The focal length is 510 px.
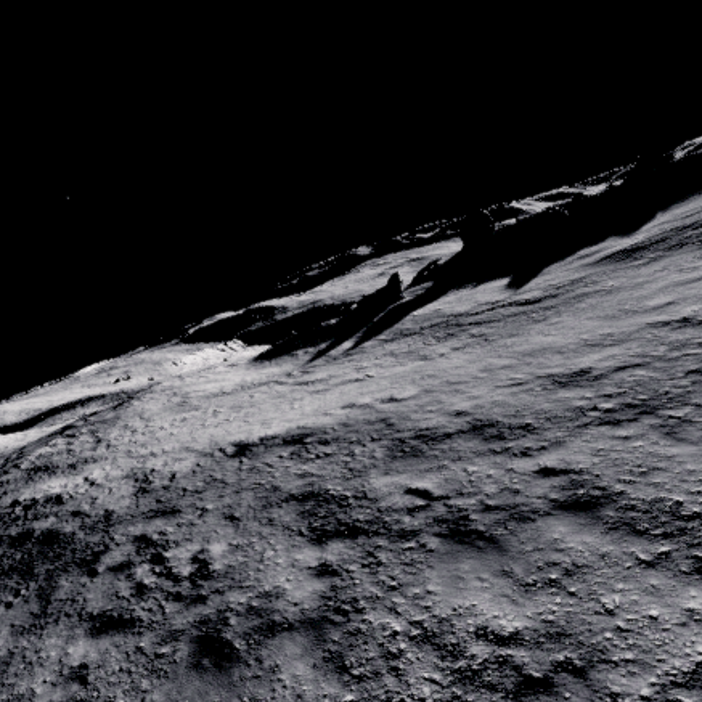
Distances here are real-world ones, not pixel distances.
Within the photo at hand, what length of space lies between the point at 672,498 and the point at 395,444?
6.33 meters

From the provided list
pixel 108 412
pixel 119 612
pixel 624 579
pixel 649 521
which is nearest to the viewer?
pixel 624 579

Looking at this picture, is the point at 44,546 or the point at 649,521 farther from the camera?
the point at 44,546

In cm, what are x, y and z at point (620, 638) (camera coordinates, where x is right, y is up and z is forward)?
(276, -296, 511)

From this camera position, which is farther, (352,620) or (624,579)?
(352,620)

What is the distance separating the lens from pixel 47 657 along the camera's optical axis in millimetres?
8450

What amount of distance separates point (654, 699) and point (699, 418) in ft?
18.2

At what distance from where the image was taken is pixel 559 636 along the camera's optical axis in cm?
541

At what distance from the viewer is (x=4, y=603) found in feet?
35.5

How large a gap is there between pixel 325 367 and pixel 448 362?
30.5 ft

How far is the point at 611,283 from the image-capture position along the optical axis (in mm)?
21291

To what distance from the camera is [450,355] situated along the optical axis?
1966 centimetres

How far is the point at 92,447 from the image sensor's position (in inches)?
894

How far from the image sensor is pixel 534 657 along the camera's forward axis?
5272 millimetres

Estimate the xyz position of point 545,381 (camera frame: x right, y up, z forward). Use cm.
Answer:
(492, -82, 1299)

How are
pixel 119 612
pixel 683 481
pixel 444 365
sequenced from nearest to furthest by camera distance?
pixel 683 481 < pixel 119 612 < pixel 444 365

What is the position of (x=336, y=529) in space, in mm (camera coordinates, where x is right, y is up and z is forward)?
(-266, -3317, 9307)

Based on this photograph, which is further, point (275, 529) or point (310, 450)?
point (310, 450)

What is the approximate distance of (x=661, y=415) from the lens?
9.13 m

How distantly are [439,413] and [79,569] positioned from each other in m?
9.18

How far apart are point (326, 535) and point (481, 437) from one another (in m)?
3.96

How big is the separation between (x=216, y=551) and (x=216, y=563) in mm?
442

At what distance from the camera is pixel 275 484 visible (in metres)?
12.3
